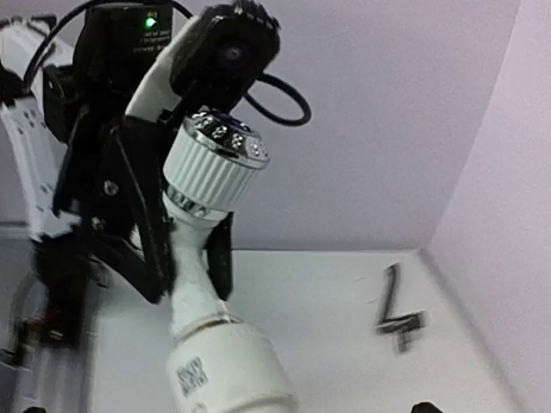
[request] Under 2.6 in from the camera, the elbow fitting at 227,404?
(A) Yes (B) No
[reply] (B)
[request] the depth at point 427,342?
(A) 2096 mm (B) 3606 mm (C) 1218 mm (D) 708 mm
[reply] (D)
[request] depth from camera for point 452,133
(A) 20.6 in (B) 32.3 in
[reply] (B)
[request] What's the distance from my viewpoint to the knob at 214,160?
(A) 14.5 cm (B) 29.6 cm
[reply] (A)
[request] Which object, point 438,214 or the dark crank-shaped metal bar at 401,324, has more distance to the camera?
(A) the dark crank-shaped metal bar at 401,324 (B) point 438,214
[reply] (B)
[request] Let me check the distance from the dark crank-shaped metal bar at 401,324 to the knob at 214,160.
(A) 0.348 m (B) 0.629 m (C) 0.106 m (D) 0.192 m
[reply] (B)
